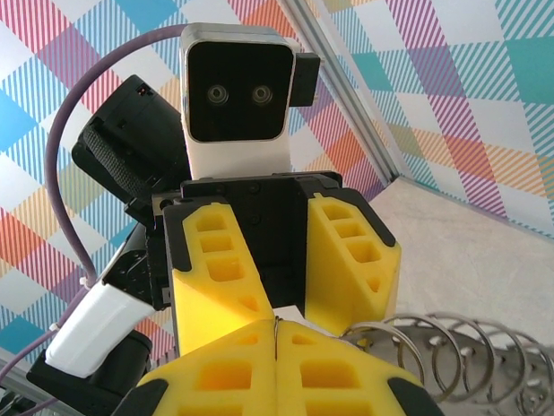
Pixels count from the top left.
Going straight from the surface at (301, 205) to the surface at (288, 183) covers 1.4 centimetres.
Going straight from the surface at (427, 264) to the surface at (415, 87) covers 32.5 centimetres.
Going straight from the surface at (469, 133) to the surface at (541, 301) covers 27.7 centimetres.
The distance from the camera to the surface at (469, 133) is 58.2 centimetres.
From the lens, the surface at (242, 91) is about 14.5 centimetres away.
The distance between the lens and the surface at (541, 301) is 51.4 centimetres.
